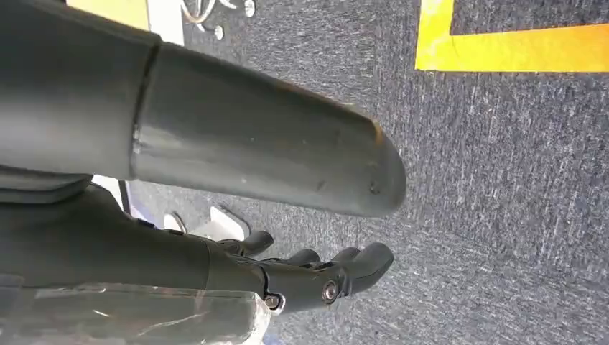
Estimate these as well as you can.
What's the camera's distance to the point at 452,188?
61.7 cm
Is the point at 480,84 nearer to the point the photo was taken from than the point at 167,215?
yes
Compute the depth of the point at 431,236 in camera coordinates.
67.3 cm
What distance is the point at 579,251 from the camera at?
48.8 cm
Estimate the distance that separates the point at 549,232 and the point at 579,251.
4.5 cm
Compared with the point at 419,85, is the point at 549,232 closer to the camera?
yes
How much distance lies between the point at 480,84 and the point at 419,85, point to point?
11.5 cm
